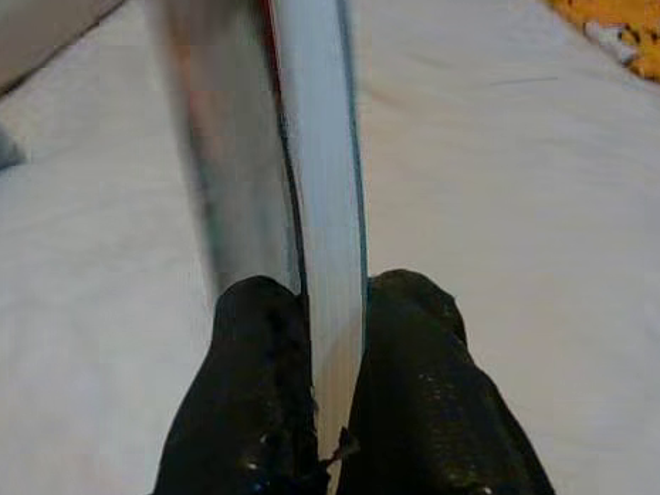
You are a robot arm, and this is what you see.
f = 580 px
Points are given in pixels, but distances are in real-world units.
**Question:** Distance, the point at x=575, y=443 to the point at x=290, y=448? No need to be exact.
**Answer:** About 11 inches.

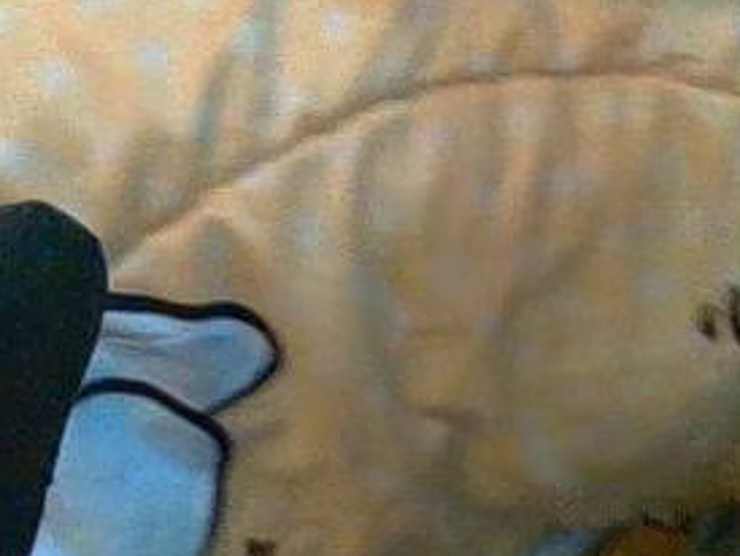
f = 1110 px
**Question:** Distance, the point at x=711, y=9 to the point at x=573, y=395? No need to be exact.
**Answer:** About 6 inches.

